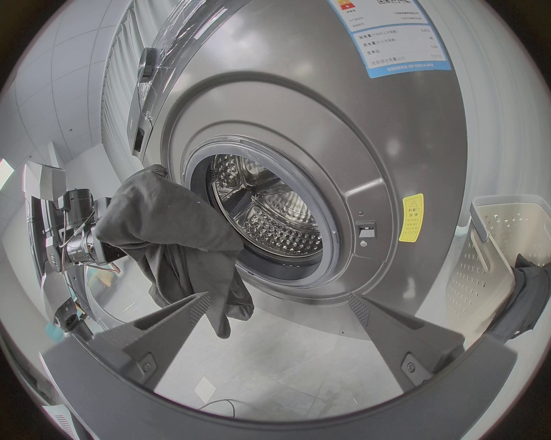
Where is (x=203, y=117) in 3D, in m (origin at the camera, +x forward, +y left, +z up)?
(0.157, 0.093, 0.130)

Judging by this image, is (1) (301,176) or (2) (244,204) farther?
(2) (244,204)

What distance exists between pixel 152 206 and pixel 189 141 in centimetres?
13.7

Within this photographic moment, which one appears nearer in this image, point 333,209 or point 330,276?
point 333,209

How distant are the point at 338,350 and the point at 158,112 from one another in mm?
747

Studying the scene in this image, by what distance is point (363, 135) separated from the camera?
0.315 feet

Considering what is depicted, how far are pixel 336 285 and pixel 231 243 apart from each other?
0.619ft

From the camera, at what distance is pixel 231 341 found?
52.0cm

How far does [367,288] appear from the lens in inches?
7.85

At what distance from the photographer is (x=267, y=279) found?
0.35 m

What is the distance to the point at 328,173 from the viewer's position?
0.14 m

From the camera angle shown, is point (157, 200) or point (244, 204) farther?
point (244, 204)

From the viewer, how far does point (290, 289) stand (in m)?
0.33

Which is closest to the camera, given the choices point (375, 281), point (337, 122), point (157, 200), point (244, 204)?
point (337, 122)

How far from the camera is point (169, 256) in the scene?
0.17 m

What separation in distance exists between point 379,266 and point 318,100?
0.20m

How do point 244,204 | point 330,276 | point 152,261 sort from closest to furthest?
point 152,261 → point 330,276 → point 244,204

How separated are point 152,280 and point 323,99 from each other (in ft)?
0.94

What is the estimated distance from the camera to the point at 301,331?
471 millimetres

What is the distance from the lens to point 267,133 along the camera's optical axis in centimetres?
13.9

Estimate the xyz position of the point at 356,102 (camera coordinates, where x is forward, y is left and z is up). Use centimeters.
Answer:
(8.3, -5.8, 8.5)

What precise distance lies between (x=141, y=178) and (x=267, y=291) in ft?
1.28

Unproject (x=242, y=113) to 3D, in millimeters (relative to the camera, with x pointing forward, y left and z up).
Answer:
(134, 36, 111)
